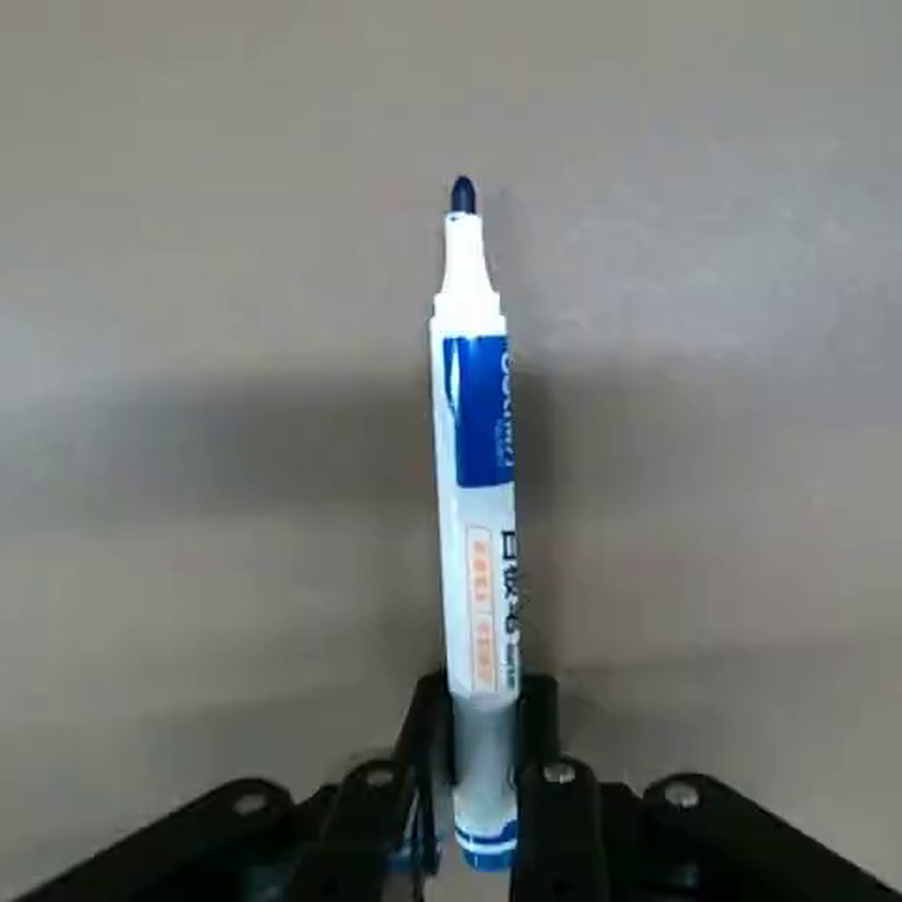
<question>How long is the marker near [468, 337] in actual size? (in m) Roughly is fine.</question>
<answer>0.13</answer>
